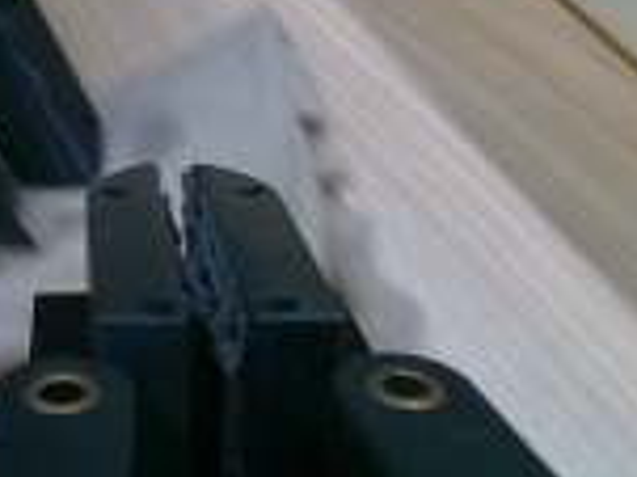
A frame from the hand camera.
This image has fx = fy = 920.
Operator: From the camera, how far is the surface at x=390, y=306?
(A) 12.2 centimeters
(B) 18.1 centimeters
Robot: B
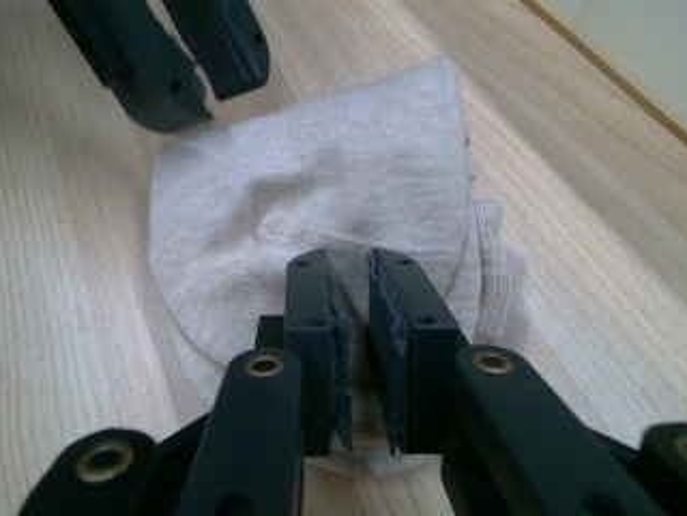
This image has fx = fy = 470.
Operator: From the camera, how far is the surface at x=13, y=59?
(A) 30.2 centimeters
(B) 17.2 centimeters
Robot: B
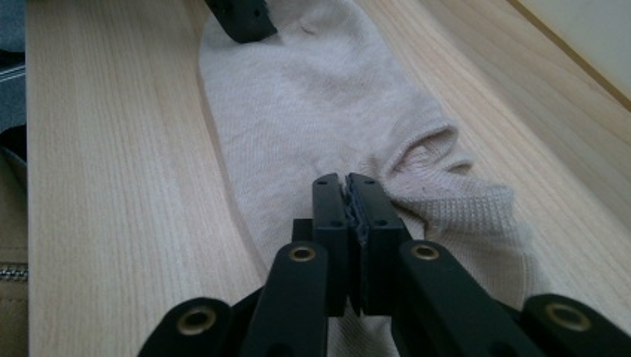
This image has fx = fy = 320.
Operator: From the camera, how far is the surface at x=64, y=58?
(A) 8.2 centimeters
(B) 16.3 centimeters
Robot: B
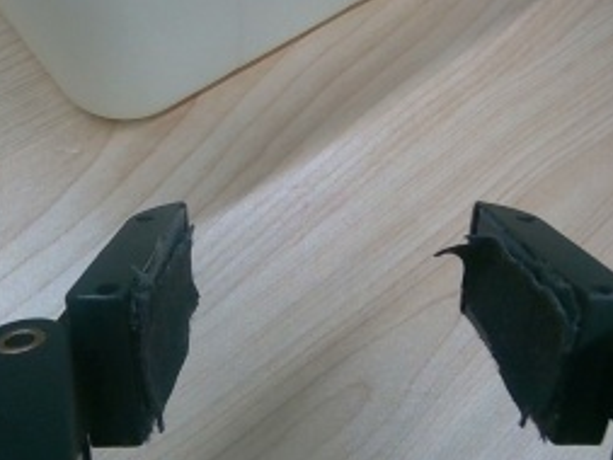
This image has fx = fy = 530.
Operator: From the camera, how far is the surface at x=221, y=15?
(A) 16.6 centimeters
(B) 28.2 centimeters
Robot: A
